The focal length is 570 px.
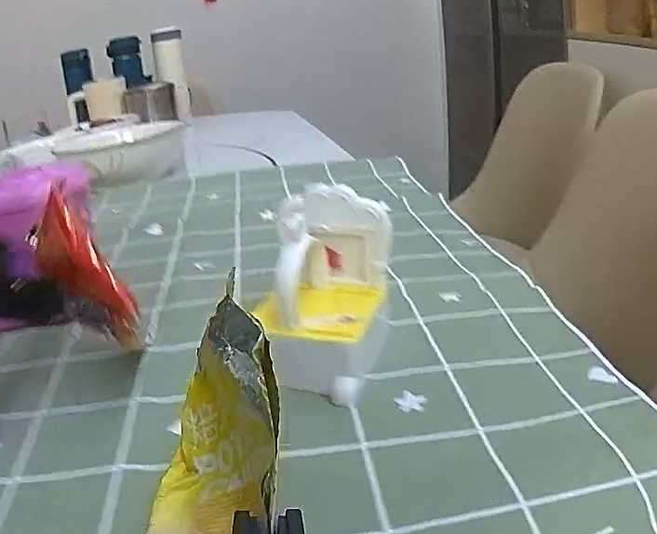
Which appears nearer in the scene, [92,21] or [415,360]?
[415,360]

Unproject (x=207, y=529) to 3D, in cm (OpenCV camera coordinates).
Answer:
(-2.7, 6.0, 12.0)

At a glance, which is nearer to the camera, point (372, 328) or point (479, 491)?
point (479, 491)

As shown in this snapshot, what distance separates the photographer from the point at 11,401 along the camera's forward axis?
0.257 m

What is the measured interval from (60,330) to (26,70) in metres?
1.940

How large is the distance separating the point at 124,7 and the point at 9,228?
1.868m

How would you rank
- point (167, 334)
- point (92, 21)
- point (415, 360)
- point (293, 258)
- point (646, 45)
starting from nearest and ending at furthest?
point (293, 258), point (415, 360), point (167, 334), point (646, 45), point (92, 21)

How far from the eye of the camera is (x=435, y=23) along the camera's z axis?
201.4cm

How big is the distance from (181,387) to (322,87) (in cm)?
193.8

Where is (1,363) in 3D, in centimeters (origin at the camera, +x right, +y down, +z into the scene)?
(-19.1, 5.0, 29.4)

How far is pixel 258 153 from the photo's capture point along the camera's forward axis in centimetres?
79.4

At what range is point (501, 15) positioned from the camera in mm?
1573

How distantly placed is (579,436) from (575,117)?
101.8cm

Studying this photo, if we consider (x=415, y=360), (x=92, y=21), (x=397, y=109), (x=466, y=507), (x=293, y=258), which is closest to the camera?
(x=466, y=507)

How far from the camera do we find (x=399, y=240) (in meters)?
0.432

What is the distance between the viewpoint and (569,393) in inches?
9.66

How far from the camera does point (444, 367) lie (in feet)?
0.886

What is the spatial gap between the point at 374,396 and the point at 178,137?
0.514m

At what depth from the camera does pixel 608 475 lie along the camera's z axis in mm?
191

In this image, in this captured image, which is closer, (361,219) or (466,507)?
(466,507)

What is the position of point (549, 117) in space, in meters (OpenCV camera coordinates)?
(0.478, -0.339, 1.161)

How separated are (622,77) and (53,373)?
1.188 m

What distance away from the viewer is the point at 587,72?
3.537ft
